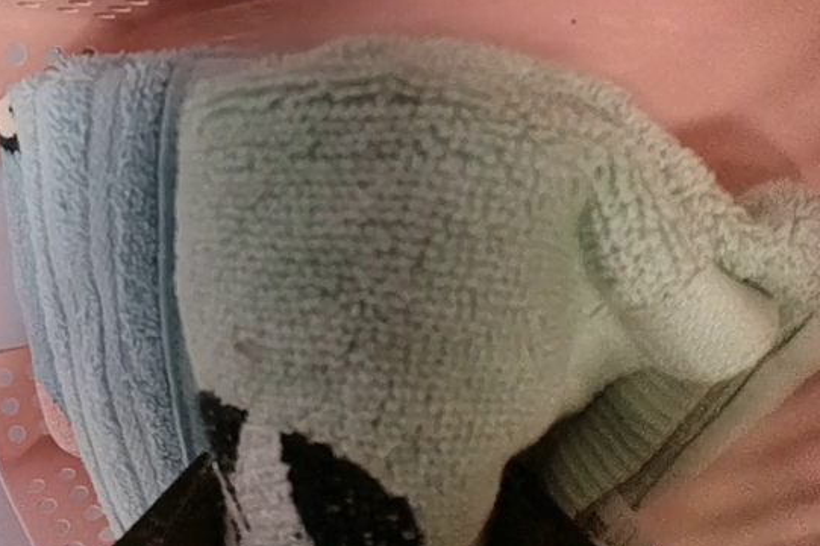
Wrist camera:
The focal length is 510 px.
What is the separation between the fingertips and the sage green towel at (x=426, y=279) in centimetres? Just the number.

5.8

